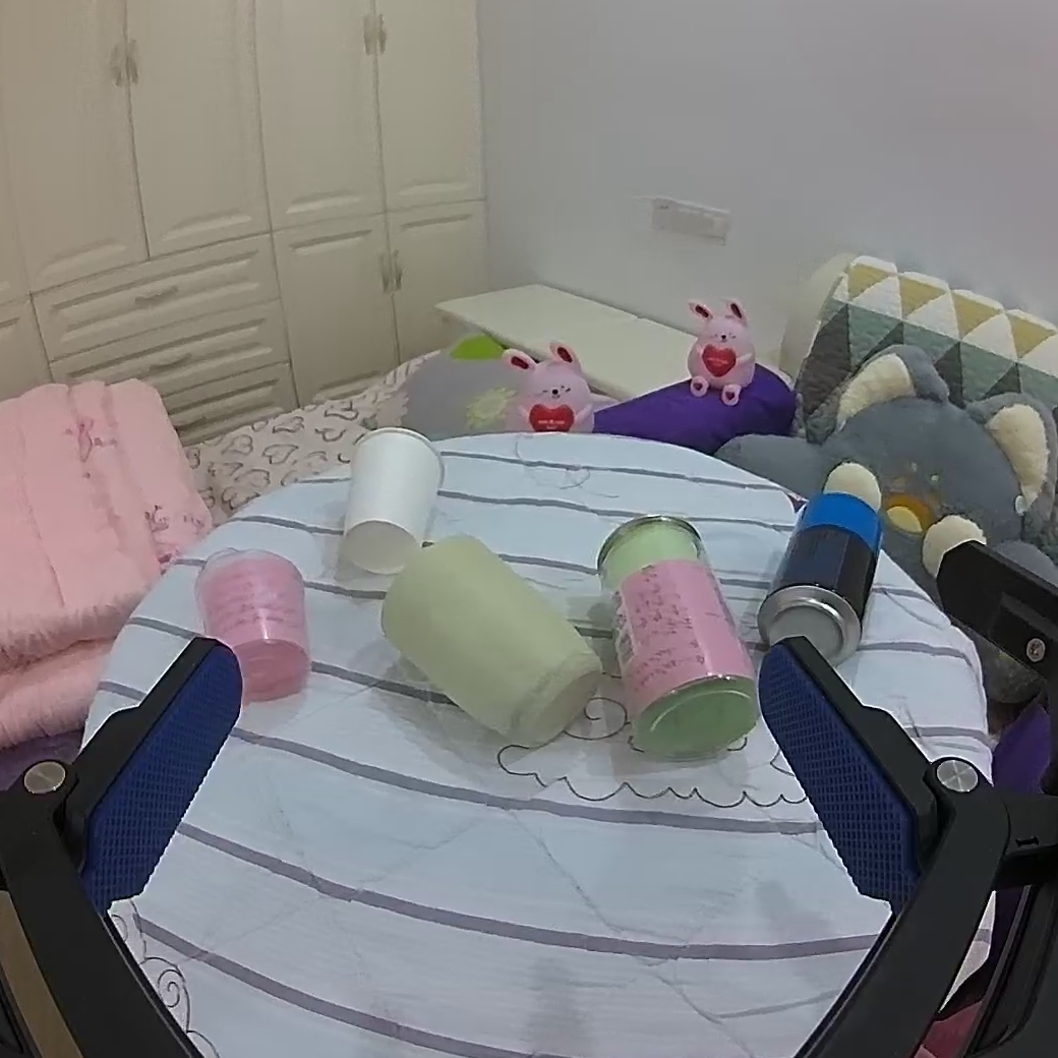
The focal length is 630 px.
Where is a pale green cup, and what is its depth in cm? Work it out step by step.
Pixel: (472, 626)
Edge pixels: (405, 567), (573, 718)
Apparent size = √((573 − 405)² + (718 − 567)²) = 226 px
Real size ≈ 11.7 cm
Depth = focal length × real size ÷ apparent size = 630 × 11.7 ÷ 226 = 32.6 cm
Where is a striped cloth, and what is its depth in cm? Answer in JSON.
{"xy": [388, 910], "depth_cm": 22.0}
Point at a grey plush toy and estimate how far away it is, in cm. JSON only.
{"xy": [947, 474], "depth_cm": 70.1}
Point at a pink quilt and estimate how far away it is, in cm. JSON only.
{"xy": [43, 492], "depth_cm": 85.2}
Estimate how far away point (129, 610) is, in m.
0.690
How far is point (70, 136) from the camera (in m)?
1.315
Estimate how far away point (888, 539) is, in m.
0.753
